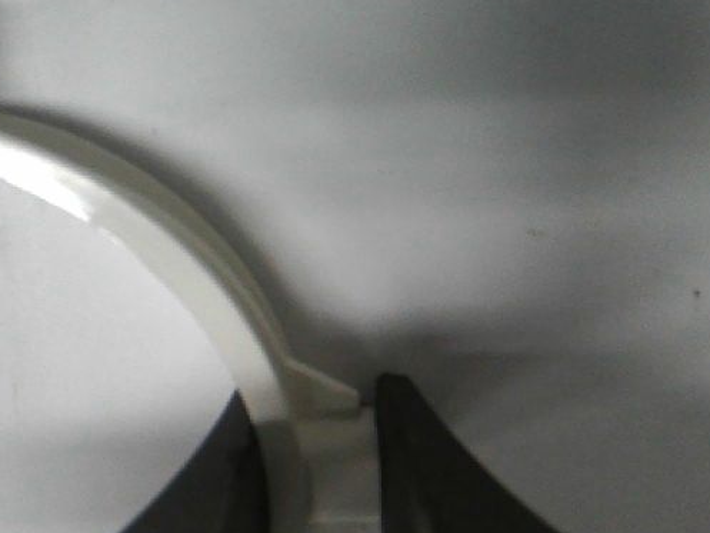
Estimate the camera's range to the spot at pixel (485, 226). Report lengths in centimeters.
12.3 cm

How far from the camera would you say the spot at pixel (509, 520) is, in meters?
0.076 m

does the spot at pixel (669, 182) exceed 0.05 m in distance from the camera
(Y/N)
Y

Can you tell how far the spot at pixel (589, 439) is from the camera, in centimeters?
13.3 cm

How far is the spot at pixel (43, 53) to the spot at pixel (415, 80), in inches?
2.4 in

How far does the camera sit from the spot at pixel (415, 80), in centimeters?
11.7 cm

